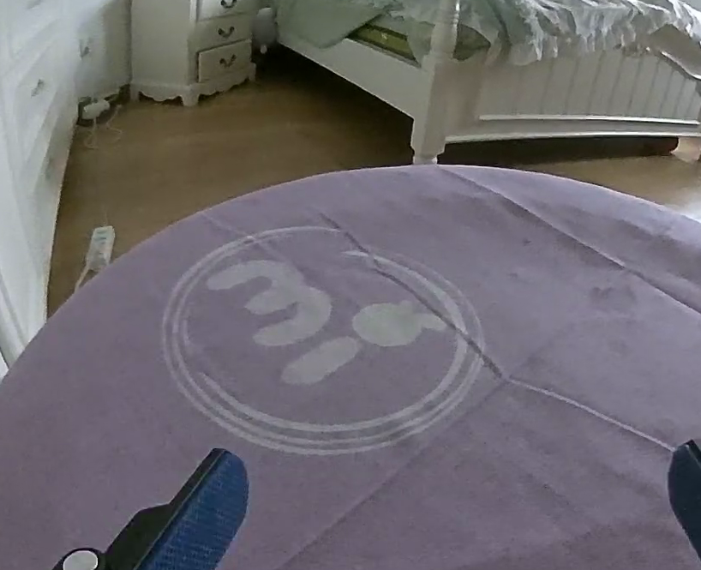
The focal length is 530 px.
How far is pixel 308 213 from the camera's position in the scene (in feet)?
1.079

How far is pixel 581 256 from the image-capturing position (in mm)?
316

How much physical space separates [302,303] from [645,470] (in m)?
0.176

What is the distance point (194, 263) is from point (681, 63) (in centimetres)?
238.3

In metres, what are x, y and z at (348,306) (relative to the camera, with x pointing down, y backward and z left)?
(0.011, -0.262, 0.001)

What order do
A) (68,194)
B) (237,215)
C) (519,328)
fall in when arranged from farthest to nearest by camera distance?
(68,194) → (237,215) → (519,328)

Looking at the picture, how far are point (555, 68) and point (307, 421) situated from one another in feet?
5.792

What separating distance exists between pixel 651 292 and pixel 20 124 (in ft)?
3.716

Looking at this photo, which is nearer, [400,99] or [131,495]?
[131,495]

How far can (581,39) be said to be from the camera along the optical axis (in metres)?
1.525

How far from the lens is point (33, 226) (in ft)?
3.225

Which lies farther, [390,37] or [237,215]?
[390,37]

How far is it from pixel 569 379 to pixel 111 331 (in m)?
0.218

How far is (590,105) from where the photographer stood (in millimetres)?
1791

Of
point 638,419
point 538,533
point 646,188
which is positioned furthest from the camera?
point 646,188

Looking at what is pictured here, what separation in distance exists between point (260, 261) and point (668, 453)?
225mm

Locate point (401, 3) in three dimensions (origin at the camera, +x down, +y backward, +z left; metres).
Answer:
(-0.992, -1.677, -0.139)

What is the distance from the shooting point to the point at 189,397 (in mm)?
209

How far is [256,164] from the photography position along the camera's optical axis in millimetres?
1819

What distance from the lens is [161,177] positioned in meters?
1.715

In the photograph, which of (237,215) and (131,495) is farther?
(237,215)

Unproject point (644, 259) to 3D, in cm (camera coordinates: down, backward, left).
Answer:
(-1.9, -31.7, -19.6)

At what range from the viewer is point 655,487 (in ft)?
0.577
